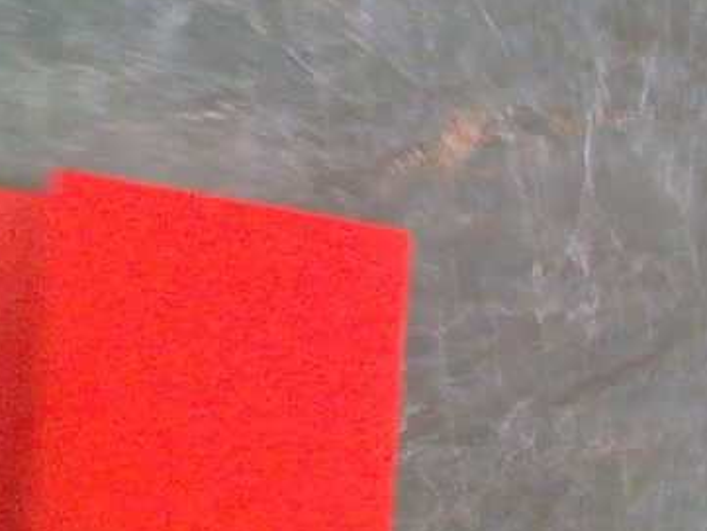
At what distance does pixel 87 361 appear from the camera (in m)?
0.14

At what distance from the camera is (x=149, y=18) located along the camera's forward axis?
5.94 inches

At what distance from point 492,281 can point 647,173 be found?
0.09 meters

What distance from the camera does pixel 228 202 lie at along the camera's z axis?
149mm

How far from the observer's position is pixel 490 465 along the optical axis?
22.6 cm

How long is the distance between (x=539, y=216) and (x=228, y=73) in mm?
110

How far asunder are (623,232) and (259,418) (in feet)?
0.53

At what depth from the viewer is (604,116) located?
0.25 meters

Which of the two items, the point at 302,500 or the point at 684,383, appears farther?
the point at 684,383

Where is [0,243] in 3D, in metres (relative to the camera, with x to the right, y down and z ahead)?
(-0.059, -0.003, 0.134)

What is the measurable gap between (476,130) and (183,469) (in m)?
0.12

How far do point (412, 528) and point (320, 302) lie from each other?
0.08m

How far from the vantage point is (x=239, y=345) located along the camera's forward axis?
0.15 meters

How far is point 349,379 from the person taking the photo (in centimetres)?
17.0

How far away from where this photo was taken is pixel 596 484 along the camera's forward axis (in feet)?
0.87

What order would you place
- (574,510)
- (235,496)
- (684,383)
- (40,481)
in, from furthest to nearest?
(684,383) > (574,510) > (235,496) > (40,481)

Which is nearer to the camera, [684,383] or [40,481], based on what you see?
[40,481]

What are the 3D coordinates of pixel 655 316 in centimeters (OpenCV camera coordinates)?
(11.3, 1.9, 28.2)

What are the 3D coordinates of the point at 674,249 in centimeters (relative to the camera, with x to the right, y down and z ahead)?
(12.2, -0.6, 28.7)

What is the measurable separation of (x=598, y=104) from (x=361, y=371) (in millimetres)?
131

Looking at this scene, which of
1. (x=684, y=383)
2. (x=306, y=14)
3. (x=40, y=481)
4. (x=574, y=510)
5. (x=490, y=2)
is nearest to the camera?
(x=40, y=481)

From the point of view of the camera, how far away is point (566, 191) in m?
0.24
